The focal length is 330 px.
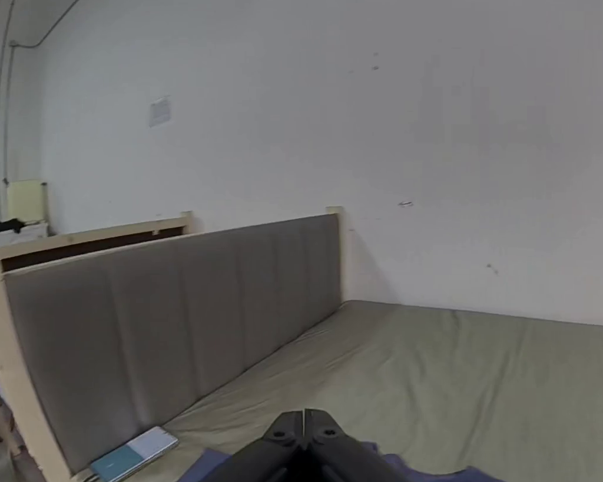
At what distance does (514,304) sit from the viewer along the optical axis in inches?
41.21

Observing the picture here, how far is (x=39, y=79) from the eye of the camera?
2.843 m

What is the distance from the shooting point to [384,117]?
1.214 metres

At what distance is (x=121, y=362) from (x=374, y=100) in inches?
47.37

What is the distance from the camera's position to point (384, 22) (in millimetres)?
1144

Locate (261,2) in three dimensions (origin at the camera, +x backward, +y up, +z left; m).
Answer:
(-1.395, 1.188, 0.193)

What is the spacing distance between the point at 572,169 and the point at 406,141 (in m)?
0.616

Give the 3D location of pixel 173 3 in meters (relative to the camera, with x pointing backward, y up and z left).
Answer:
(-1.680, 1.516, 0.788)

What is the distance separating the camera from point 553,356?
0.711 meters

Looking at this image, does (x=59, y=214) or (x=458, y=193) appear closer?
(x=458, y=193)

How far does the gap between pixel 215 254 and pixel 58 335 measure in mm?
370

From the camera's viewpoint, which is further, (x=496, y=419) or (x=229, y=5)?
(x=229, y=5)

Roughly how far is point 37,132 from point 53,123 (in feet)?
1.820

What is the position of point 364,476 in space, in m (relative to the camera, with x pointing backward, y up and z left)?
(-0.065, -0.055, -0.015)

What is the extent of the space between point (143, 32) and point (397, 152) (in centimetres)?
189.7

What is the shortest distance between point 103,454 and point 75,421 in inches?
3.63

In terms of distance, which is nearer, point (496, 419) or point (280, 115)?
point (496, 419)

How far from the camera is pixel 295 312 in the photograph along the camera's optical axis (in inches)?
39.37

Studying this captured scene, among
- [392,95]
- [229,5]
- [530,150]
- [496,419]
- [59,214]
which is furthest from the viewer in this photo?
[59,214]

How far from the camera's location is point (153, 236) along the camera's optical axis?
160.9 cm

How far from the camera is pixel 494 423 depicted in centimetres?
50.1

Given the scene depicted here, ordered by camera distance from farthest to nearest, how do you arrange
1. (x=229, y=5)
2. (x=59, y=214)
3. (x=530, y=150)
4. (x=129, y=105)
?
(x=59, y=214) → (x=129, y=105) → (x=229, y=5) → (x=530, y=150)

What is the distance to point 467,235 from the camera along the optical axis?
3.670 ft
